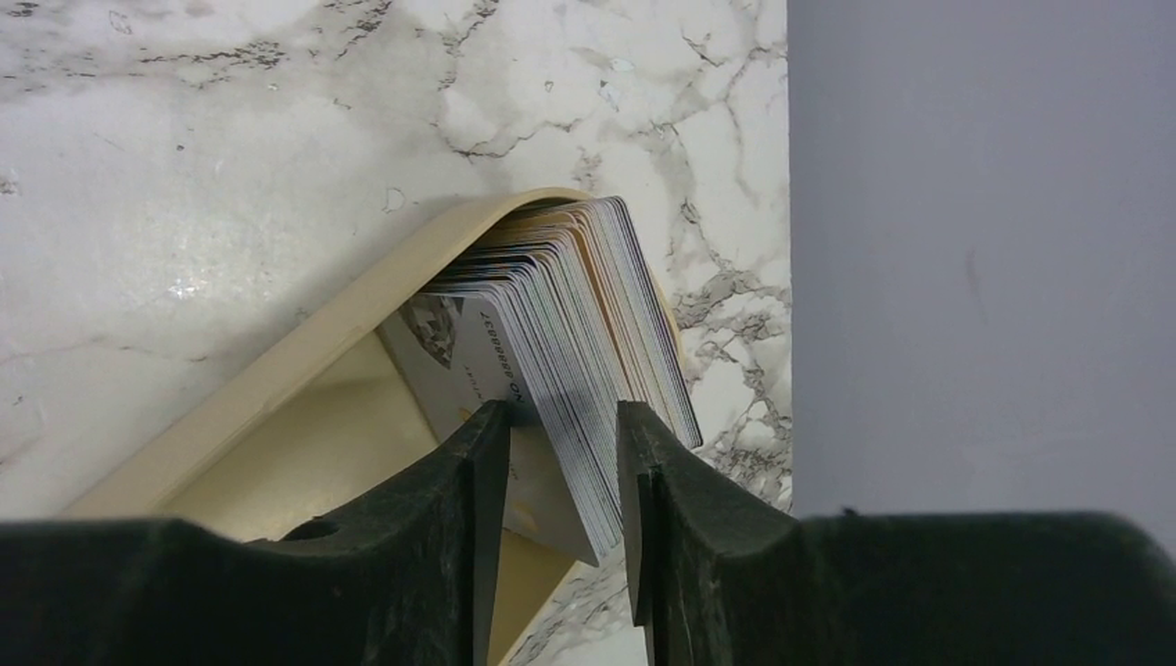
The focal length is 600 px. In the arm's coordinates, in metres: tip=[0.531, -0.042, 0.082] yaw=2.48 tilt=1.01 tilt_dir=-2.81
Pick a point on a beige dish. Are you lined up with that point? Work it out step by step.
Beige dish: pixel (275, 451)
Spot straight below the gripper: (563, 410)
Offset right in the picture ≈ -0.052 m
Offset up in the picture ≈ -0.013 m
Picture right, in the arm's axes = (cos(yaw), sin(yaw)) = (cos(2.48), sin(2.48)) = (-0.789, 0.614)
Picture up, in the arm's axes = (-sin(yaw), cos(yaw)) = (-0.614, -0.789)
Move = offset right × picture right + offset up × picture up = -0.052 × (-0.789, 0.614) + (-0.013) × (-0.614, -0.789) = (0.049, -0.022) m
Goal = tip + move = (0.531, -0.042) + (0.049, -0.022) = (0.580, -0.064) m
Distance to move = √(0.049² + (-0.022)²) = 0.054 m
Lined up (within 0.02 m)? 0.054 ≥ 0.02, so no
